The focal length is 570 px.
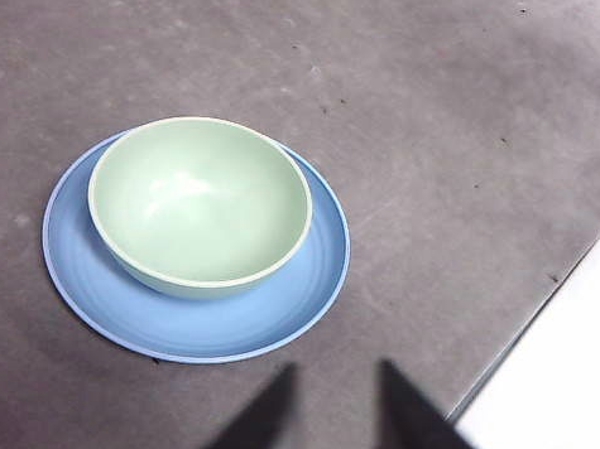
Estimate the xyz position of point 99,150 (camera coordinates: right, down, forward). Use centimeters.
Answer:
(-14.9, -5.5, 44.4)

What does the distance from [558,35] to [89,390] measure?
0.672m

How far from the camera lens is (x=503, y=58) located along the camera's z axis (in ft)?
2.147

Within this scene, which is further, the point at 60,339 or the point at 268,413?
the point at 60,339

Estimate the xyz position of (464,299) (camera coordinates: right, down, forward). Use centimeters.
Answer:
(12.7, 5.8, 43.7)

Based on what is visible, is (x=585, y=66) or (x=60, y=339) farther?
(x=585, y=66)

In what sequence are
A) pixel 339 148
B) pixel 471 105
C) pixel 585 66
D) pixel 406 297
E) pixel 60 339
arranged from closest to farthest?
pixel 60 339, pixel 406 297, pixel 339 148, pixel 471 105, pixel 585 66

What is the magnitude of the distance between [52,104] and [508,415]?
41.6cm

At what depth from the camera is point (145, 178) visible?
418mm

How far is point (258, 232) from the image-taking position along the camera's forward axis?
421mm

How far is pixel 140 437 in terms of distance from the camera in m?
0.333

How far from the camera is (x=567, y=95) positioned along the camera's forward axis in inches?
25.13

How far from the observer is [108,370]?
0.353 m

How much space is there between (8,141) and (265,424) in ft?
1.358

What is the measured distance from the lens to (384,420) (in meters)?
0.112

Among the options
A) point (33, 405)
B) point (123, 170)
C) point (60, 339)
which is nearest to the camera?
point (33, 405)

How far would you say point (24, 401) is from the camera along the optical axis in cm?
33.3

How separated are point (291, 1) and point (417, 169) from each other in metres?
0.251

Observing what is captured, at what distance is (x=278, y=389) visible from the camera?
11.0cm

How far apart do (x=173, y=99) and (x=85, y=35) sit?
0.102 m

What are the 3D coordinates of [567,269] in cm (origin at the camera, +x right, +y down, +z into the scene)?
(23.0, 3.8, 47.8)

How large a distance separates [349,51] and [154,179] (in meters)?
0.275

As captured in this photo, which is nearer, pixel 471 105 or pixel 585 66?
pixel 471 105
